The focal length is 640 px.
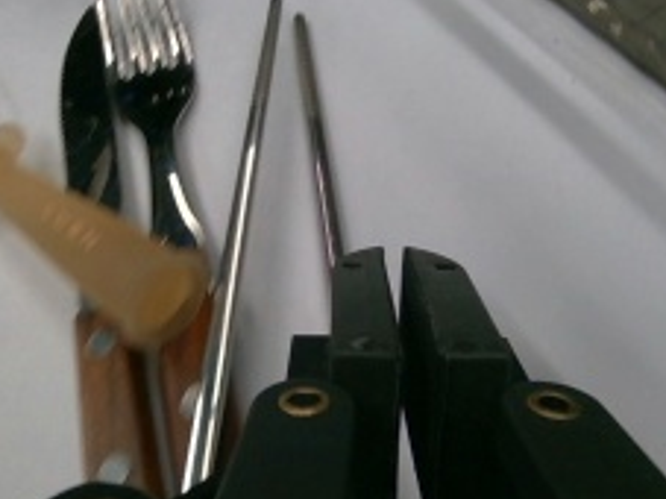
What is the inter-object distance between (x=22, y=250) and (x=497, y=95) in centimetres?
12.8

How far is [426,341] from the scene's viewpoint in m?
0.073

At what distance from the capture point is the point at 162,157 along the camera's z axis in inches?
6.42

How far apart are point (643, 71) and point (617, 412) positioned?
0.092m

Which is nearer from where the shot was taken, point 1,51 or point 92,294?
point 92,294

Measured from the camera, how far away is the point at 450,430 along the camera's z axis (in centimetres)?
6.8

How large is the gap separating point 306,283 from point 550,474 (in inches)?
3.74

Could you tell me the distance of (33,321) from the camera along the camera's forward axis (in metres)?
0.148

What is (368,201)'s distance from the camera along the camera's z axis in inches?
6.11

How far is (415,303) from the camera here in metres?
0.083

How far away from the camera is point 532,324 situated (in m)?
0.136

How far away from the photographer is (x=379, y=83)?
0.570ft

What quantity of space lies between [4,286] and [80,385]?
42 mm

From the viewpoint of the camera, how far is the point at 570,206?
14.9 cm

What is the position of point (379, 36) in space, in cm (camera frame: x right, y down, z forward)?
(1.3, -6.1, 18.2)

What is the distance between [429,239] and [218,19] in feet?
0.325

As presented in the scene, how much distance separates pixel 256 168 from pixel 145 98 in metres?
0.040

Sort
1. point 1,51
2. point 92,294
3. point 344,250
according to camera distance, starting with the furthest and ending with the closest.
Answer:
point 1,51, point 344,250, point 92,294

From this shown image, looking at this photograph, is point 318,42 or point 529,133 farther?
point 318,42

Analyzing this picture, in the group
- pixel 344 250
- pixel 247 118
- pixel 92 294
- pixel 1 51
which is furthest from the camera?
pixel 1 51

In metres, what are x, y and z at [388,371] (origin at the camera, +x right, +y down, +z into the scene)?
(0.006, 0.013, 0.067)

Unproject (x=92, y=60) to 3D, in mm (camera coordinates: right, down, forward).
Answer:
(-69, -55, 183)

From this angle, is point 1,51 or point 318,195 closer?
point 318,195
